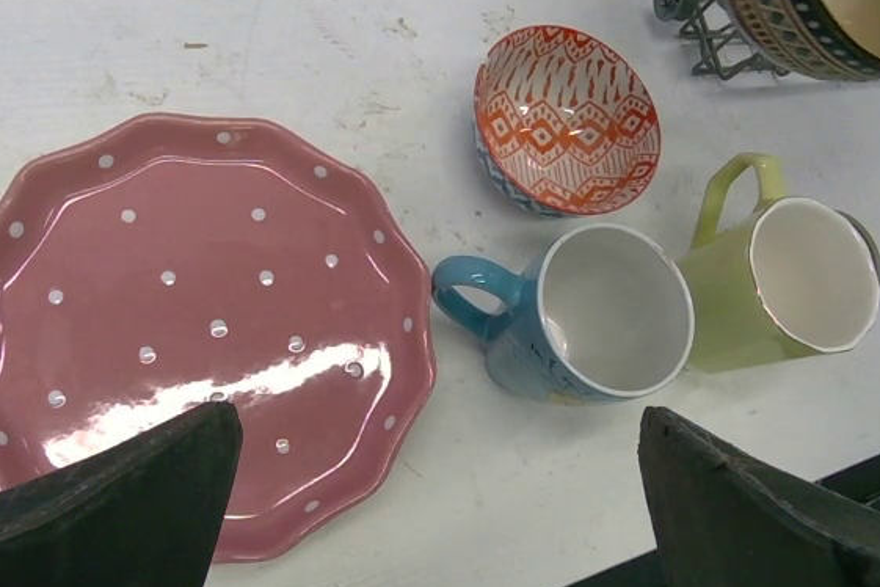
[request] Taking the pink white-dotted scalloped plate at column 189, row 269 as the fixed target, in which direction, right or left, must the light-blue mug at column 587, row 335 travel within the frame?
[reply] Left
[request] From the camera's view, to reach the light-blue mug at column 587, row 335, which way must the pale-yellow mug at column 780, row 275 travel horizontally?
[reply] Left
